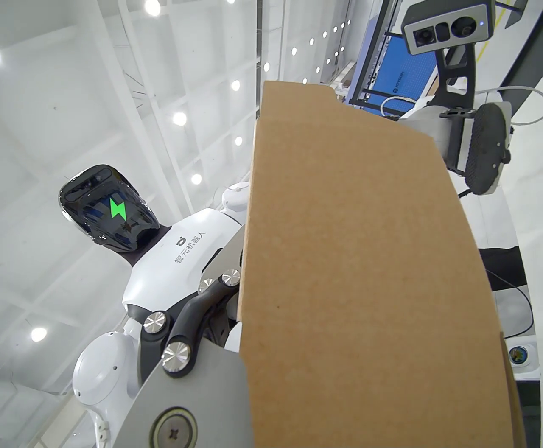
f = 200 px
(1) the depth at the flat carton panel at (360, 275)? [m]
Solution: 0.060 m.
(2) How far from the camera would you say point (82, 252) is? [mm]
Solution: 3515 mm.
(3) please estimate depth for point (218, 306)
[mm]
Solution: 75 mm.
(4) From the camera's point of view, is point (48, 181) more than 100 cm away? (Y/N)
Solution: Y.
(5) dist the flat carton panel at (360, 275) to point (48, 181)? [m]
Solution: 4.302 m.
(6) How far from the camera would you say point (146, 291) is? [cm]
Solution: 36.0 cm.
